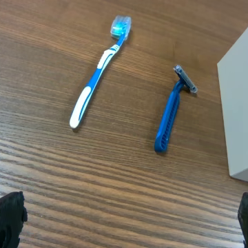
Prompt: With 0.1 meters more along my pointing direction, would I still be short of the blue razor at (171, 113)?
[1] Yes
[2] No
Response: 1

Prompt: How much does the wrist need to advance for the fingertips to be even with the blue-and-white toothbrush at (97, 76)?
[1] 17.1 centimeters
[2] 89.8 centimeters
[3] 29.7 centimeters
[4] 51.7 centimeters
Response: 1

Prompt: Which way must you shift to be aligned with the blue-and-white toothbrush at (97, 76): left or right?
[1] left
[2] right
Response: 1

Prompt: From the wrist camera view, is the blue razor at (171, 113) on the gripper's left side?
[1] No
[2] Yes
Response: 1

